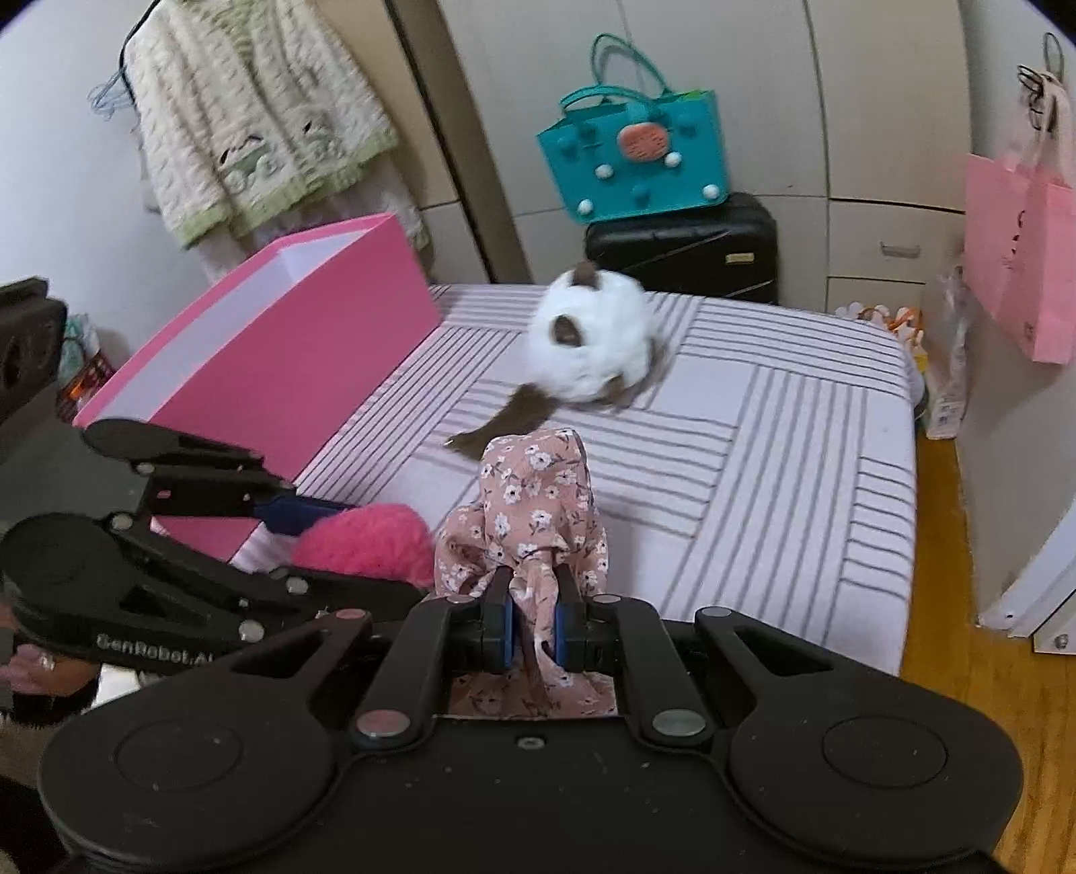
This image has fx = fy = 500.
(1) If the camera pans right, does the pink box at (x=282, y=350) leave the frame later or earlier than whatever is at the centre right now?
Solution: earlier
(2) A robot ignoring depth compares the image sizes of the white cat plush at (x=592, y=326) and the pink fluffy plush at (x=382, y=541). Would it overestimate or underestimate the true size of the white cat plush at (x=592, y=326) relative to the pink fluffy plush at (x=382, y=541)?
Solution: underestimate
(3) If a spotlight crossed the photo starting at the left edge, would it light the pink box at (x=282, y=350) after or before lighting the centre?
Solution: before
